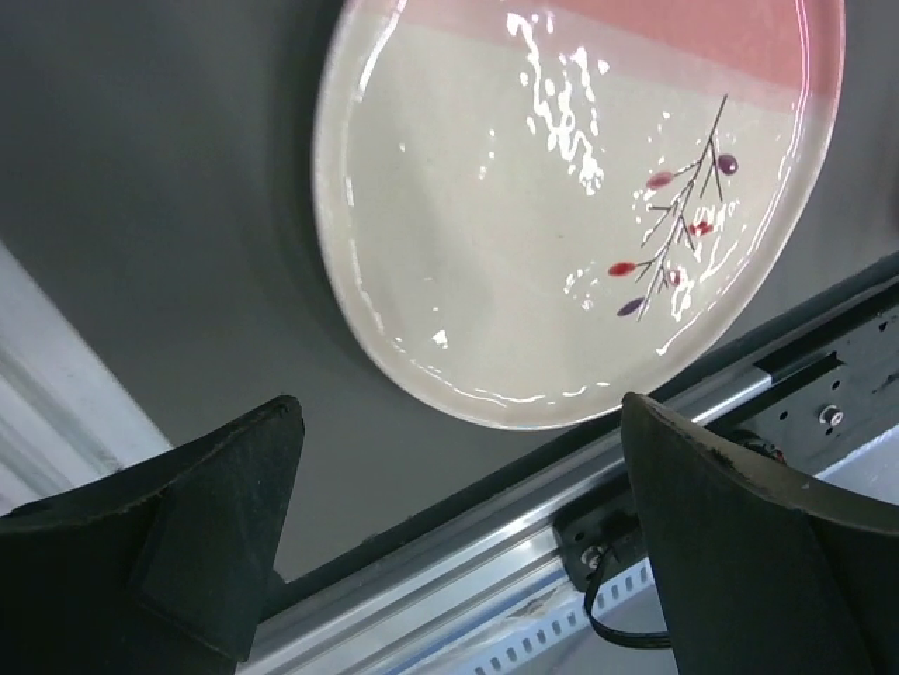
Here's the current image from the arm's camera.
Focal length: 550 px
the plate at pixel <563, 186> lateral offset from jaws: 36 millimetres to the right
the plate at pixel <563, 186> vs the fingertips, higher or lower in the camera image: higher
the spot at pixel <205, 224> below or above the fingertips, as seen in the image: above
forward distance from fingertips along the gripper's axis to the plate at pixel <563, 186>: 84 millimetres
